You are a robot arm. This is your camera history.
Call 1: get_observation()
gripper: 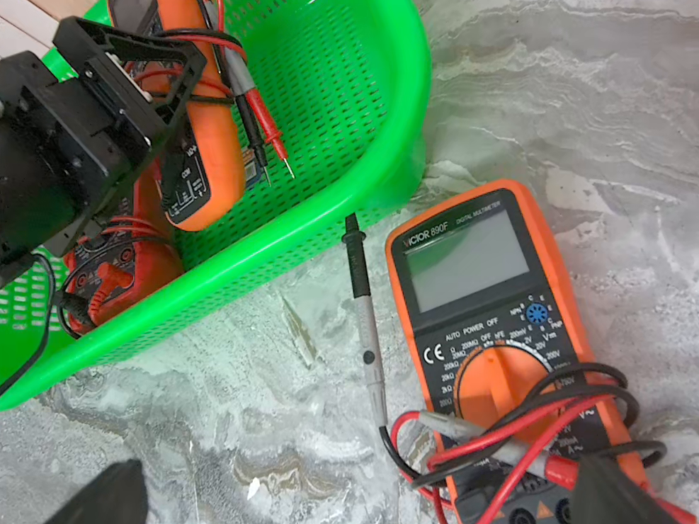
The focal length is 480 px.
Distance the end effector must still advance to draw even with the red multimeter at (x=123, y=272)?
20.4 centimeters ahead.

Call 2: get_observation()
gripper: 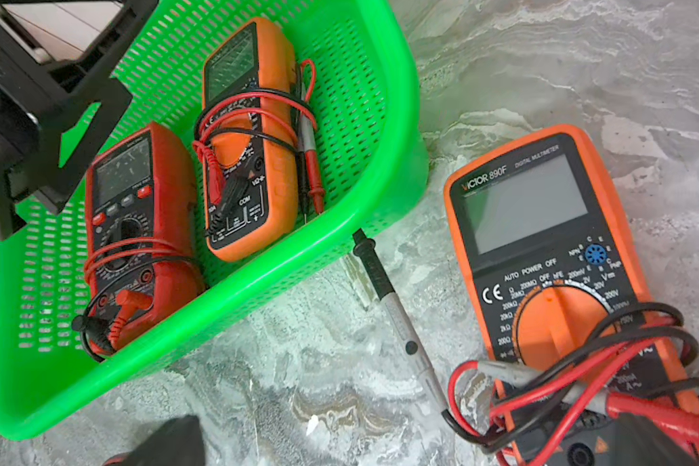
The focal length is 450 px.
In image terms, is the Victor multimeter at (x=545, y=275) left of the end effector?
Nope

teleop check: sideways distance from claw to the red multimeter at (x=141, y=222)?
Close to 19.8 centimeters left.

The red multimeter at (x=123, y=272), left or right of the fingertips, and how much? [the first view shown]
I'd say 16.1 centimeters left.

